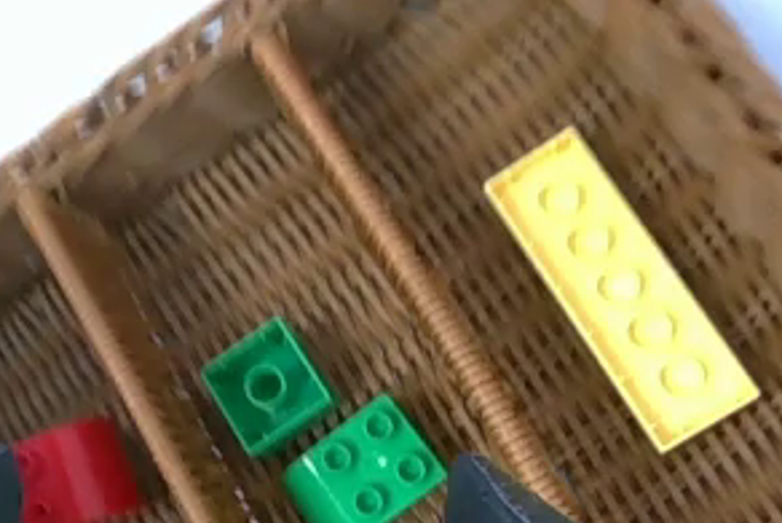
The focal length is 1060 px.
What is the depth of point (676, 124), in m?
0.307
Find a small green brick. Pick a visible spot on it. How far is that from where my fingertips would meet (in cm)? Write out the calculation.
Where the fingertips would meet: pixel (226, 479), depth ≈ 14.9 cm
Small green brick: pixel (263, 382), depth ≈ 33.4 cm
Forward = object depth - fingertip depth = 33.4 - 14.9 = 18.5 cm
Right of the fingertips ≈ 0.5 cm
Down from the fingertips ≈ -0.8 cm
Distance = √(forward² + right² + down²) = √(18.5² + 0.5² + (-0.8)²) = 18.5 cm
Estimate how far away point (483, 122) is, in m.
0.340
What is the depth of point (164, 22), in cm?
38.4
